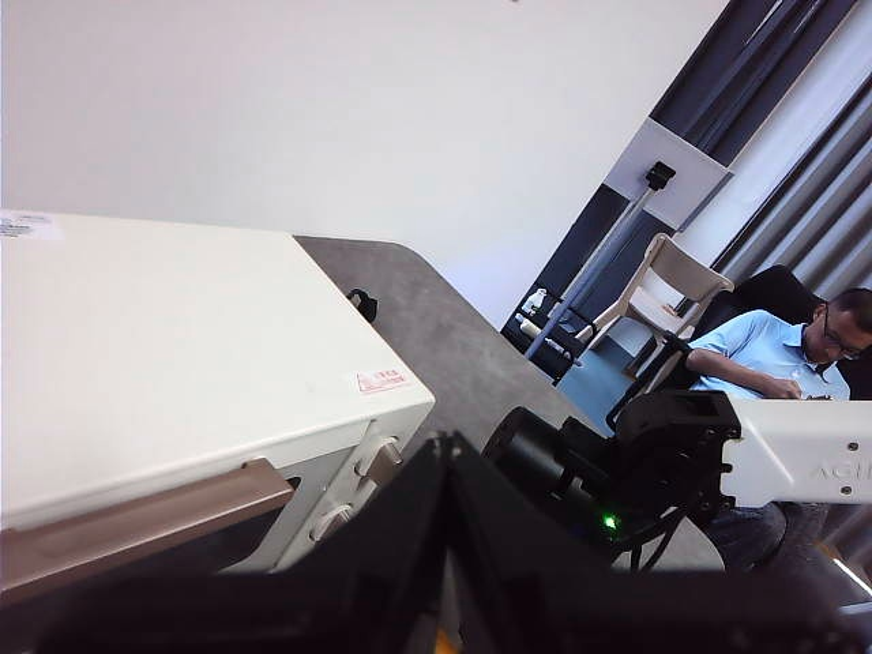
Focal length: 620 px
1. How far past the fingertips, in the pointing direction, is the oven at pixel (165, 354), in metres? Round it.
That'd be 0.20 metres.
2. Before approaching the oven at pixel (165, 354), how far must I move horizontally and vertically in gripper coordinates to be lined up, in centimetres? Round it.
Move the gripper 15 centimetres left and 6 centimetres down.
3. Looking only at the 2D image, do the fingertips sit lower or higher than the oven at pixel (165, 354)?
The fingertips are lower in the 2D image.
